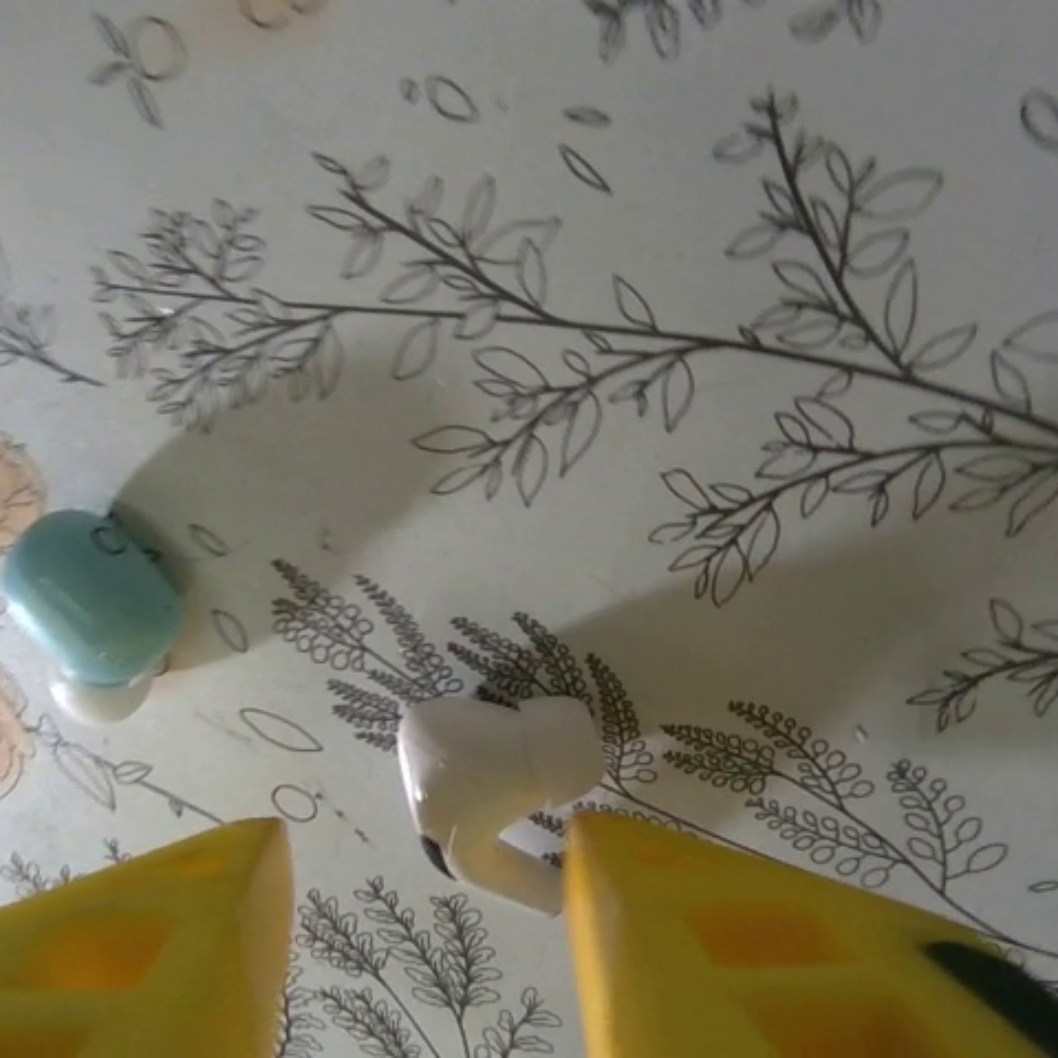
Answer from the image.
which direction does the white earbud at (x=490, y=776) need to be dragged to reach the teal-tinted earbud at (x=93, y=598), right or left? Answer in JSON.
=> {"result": "left"}
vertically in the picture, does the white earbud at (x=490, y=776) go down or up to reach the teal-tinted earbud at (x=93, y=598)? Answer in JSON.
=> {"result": "up"}
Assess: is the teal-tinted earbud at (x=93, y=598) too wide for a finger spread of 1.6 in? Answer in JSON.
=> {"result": false}
